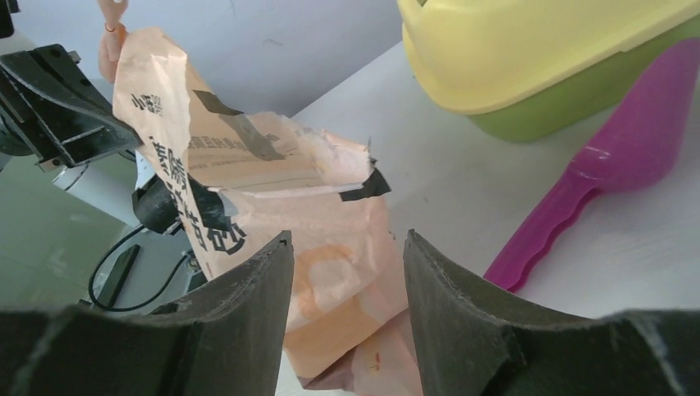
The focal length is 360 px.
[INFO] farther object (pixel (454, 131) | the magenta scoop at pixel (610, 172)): pixel (454, 131)
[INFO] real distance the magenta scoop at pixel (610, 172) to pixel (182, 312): 26.5 cm
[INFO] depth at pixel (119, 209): 79.2 cm
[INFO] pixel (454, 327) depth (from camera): 7.9 cm
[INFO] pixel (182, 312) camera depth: 7.0 cm
